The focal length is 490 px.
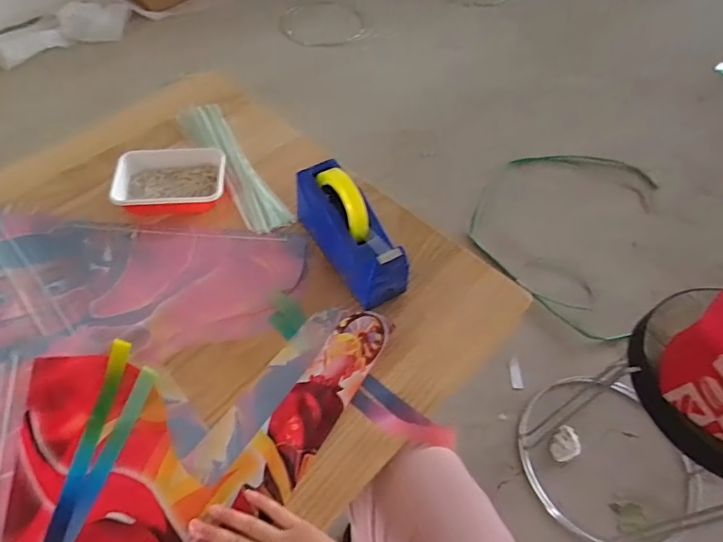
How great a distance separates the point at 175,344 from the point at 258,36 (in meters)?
1.840

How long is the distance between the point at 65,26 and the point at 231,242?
170.0 centimetres

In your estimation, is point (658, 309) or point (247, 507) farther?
point (658, 309)

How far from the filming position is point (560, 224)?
1511mm

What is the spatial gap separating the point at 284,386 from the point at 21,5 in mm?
2158

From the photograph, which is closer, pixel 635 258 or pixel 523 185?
pixel 635 258

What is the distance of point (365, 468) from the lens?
21.65 inches

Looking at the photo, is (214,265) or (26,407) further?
(214,265)

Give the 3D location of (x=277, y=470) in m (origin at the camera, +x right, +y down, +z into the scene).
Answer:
(-0.095, 0.222, 0.537)

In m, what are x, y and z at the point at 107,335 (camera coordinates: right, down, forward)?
(-0.334, 0.085, 0.617)

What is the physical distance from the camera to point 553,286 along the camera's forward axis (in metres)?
1.323

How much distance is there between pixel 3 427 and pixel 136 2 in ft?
6.754

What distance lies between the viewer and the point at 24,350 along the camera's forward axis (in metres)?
0.578

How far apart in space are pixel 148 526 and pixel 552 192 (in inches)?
55.53

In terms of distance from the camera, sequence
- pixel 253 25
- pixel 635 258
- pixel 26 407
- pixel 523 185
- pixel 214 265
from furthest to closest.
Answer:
pixel 253 25, pixel 523 185, pixel 635 258, pixel 214 265, pixel 26 407

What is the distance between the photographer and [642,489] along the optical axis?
104.4 cm

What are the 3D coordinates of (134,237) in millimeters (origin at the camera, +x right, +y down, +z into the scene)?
(-345, -51, 714)

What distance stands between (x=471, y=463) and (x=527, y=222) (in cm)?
80.5

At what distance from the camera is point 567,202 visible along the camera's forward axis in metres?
1.496

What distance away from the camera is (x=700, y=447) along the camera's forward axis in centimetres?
64.8

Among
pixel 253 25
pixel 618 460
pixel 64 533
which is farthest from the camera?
pixel 253 25

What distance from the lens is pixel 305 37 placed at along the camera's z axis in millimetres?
2080

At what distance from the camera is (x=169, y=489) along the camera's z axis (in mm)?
515
